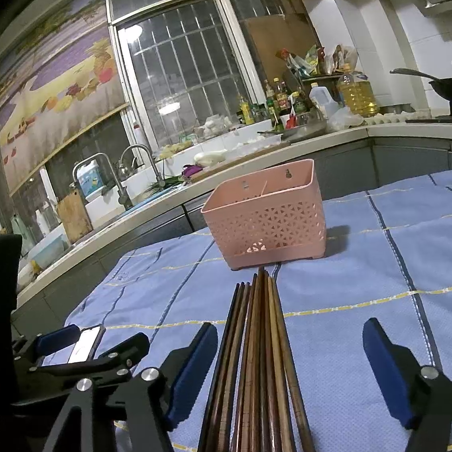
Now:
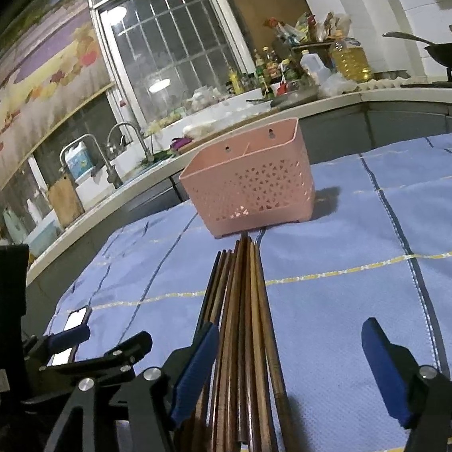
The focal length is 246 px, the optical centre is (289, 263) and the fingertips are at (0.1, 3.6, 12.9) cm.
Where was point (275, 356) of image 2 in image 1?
[294, 379]
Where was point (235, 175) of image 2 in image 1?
[255, 214]
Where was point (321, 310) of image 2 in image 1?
[334, 340]
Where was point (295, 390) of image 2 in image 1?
[313, 408]
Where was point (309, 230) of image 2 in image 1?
[323, 267]
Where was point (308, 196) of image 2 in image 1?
[322, 235]
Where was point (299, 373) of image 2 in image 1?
[316, 393]
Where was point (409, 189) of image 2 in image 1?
[413, 228]
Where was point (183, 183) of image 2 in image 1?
[204, 216]
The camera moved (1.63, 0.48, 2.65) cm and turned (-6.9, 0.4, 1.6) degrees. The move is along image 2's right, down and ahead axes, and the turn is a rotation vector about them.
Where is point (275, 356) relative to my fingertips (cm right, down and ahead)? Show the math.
Same point in image 1: (294, 379)
Lens distortion: too large to triangulate
Depth ~ 17.7 cm
Right of the camera ~ -1.1 cm
Down from the camera ~ 7.0 cm
Offset = (right, down, depth) - fingertips = (-1.1, 7.0, 17.7) - (0.1, 3.6, 12.9) = (-1.2, 3.4, 4.8) cm
Between the fingers? no
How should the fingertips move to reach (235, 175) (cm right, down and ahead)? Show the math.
Same point in image 1: (255, 214)
Lens distortion: too large to triangulate
Depth ~ 27.7 cm
Right of the camera ~ -6.6 cm
Down from the camera ~ -10.5 cm
Offset = (right, down, depth) - fingertips = (-6.6, -10.5, 27.7) - (0.1, 3.6, 12.9) = (-6.7, -14.1, 14.8) cm
Between the fingers? no
